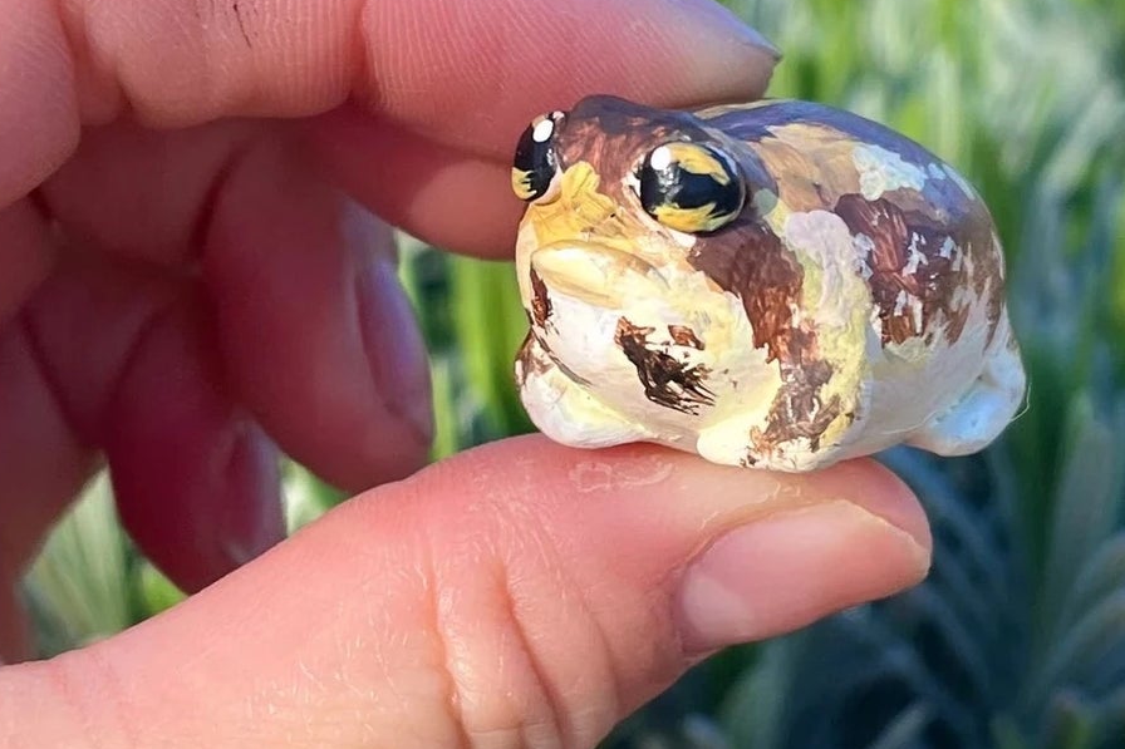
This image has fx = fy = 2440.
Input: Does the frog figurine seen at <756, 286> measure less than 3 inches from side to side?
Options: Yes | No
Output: Yes
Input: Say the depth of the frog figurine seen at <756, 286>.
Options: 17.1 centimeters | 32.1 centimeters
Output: 17.1 centimeters
